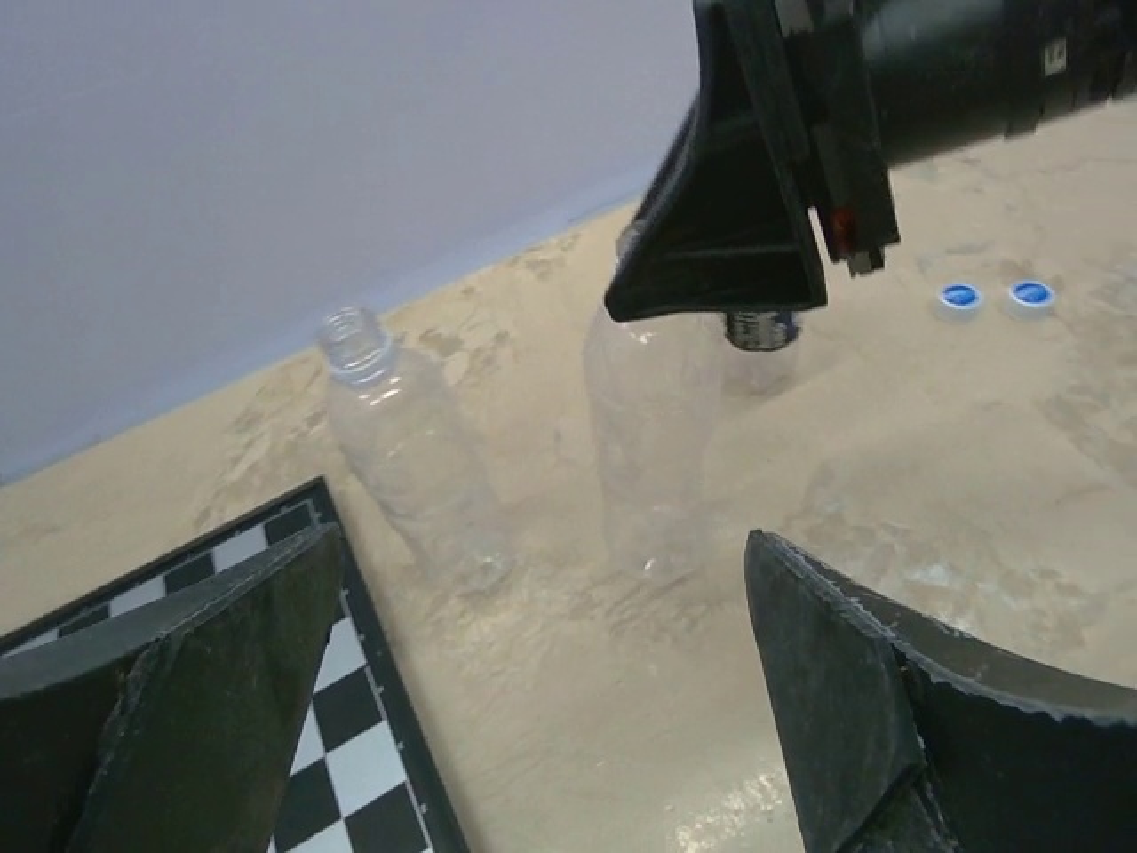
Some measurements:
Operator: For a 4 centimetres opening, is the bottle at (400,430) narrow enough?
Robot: No
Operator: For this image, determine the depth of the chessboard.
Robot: Depth: 35.4 centimetres.
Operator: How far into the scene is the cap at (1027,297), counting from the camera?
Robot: Approximately 52.2 centimetres.
